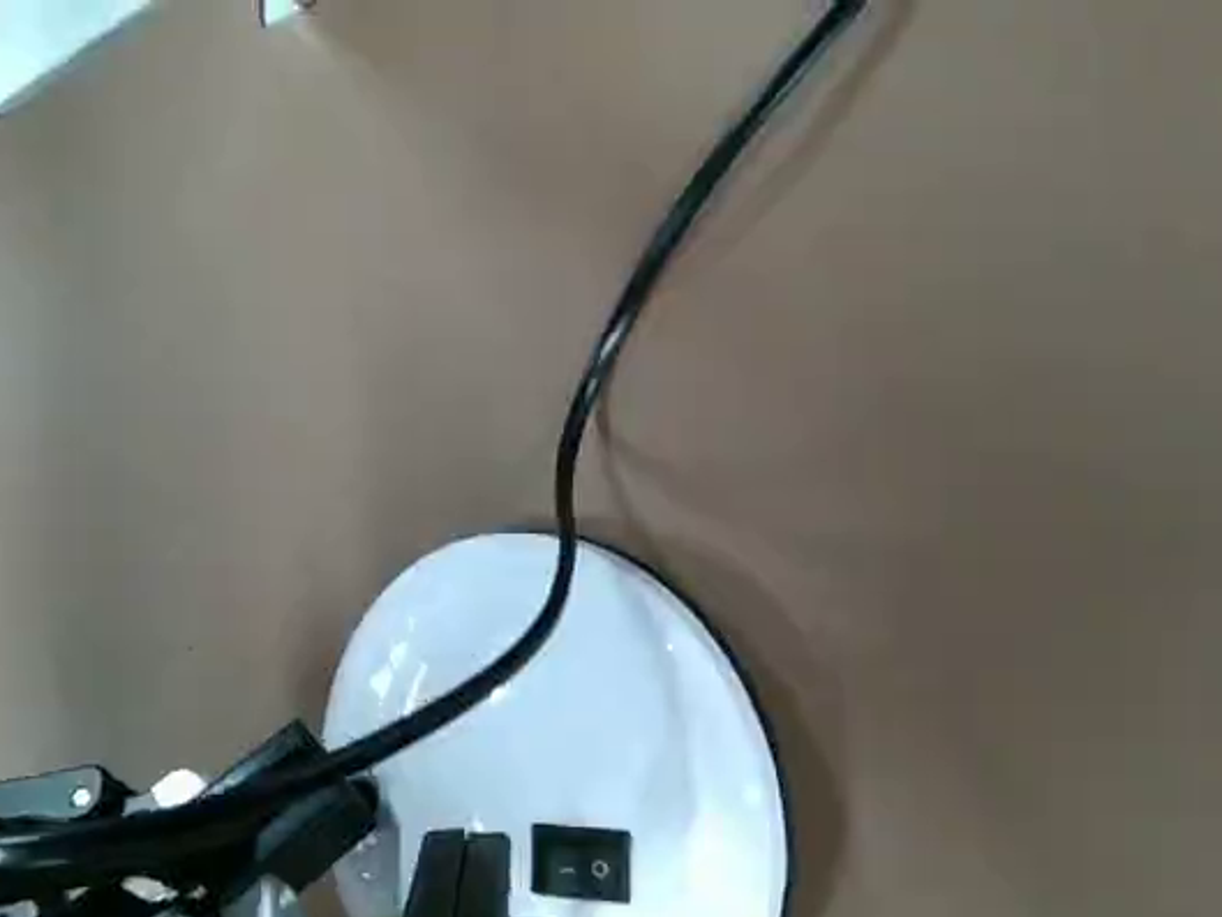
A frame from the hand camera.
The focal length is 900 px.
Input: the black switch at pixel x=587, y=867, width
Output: Around 1.7 cm.
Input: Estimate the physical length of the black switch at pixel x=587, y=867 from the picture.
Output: Around 2.5 cm.
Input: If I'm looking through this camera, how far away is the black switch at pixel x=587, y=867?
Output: Around 21.4 cm.
